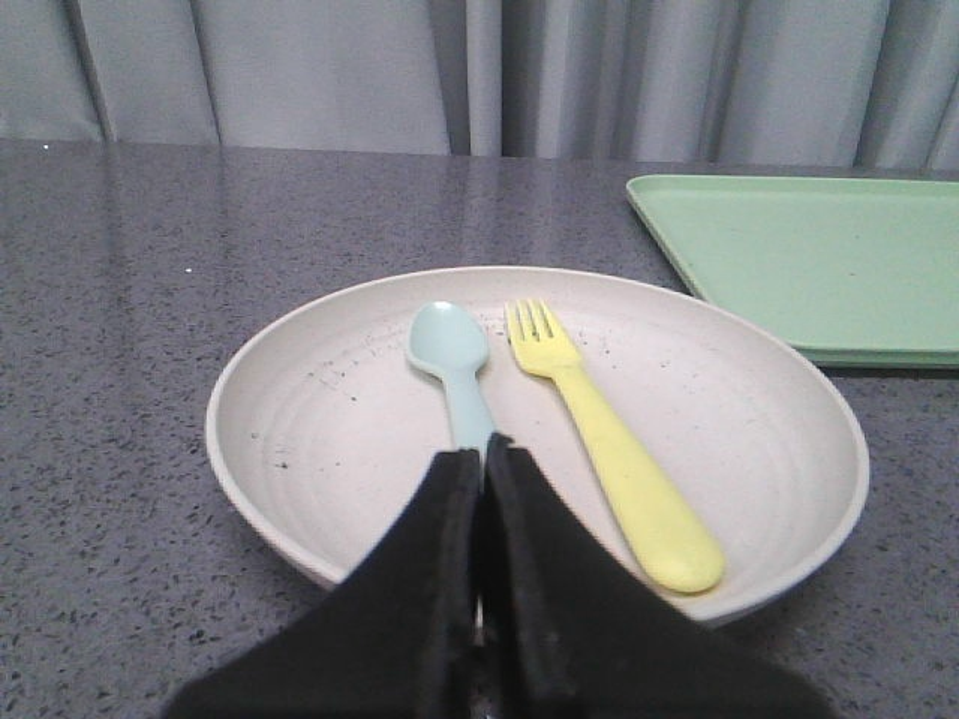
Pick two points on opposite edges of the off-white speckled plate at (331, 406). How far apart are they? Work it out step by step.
Actual span ≈ 18.9 cm
Edge pixels: (206, 406), (867, 466)
Span in the image = √((867 - 206)² + (466 - 406)²) = 664 px
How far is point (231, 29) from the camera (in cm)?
58.9
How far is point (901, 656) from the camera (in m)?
0.182
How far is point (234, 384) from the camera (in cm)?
23.5
